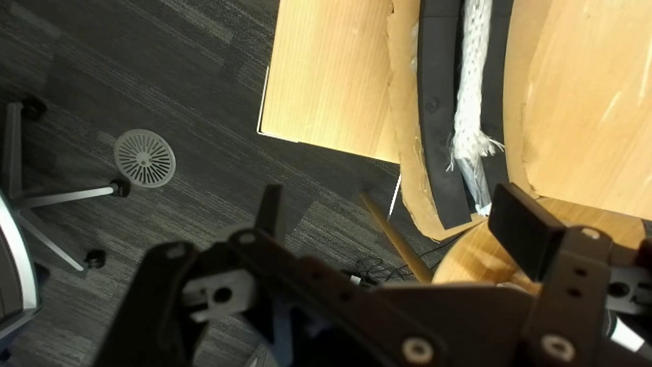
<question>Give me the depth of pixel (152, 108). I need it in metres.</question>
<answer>Around 1.3 m.</answer>
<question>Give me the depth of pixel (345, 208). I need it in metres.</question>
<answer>Around 1.5 m.</answer>
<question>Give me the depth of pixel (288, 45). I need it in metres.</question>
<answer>Around 0.4 m.</answer>
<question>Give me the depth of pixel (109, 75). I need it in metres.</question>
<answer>Around 1.3 m.</answer>
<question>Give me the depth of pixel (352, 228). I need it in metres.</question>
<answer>Around 1.5 m.</answer>
